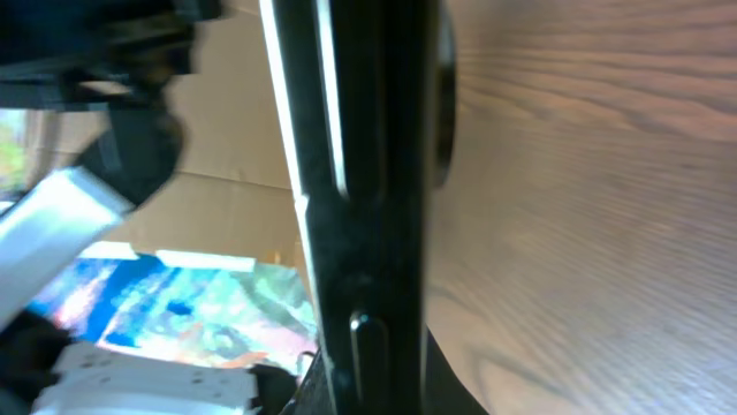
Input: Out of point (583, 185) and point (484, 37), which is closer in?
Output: Pretty sure it's point (583, 185).
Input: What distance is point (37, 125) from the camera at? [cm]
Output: 74.5 centimeters, roughly.
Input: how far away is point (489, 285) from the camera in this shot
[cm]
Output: 33.2 centimeters or so.
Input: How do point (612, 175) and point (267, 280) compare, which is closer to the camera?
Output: Point (612, 175) is closer.
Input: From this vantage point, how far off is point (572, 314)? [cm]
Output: 25.5 centimeters.
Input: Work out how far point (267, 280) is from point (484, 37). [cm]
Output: Roughly 83.4 centimeters in a straight line.
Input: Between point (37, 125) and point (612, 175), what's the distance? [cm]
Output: It comes to 97.4 centimeters.
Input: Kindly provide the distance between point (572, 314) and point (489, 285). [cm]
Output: Estimated: 8.3 centimeters.
